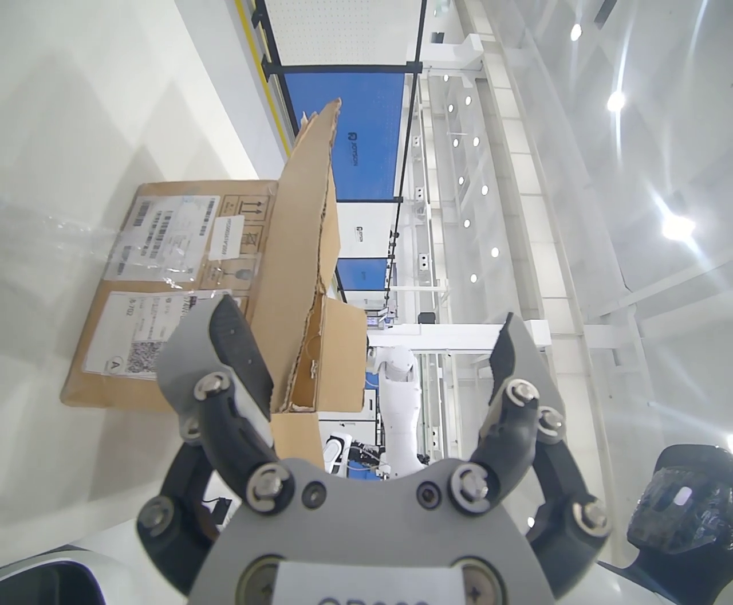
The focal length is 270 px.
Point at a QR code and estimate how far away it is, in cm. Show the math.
Location: (144, 353)
Endpoints: (144, 341), (145, 372)
Span in the image = sqrt((145 - 144)^2 + (372 - 341)^2) = 31 px
Real span ≈ 2.8 cm
Distance = focal length * real span / span in the image = 270 * 2.8 / 31 = 24.4 cm
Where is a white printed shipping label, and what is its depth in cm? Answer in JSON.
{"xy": [161, 242], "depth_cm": 27.1}
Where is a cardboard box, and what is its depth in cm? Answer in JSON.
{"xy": [263, 242], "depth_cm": 26.9}
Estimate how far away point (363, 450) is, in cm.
235.1
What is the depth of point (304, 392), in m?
0.51
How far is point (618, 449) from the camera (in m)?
4.19
